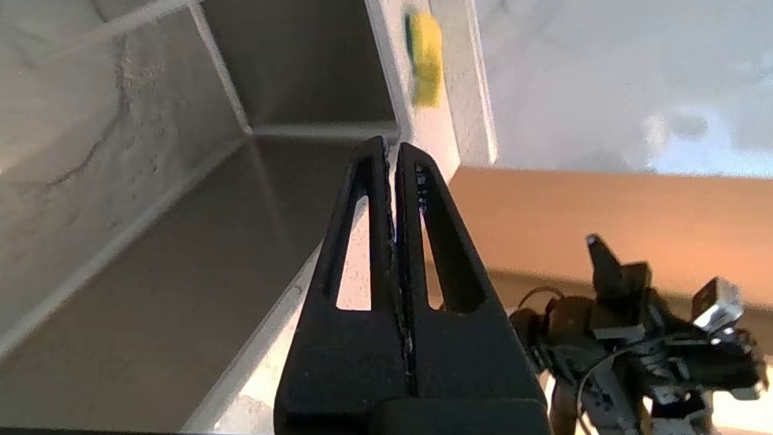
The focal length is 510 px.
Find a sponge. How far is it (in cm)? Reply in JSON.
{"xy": [423, 27], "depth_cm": 51.0}
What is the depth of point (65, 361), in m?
0.378
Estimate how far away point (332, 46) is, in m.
0.522
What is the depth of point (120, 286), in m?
0.441
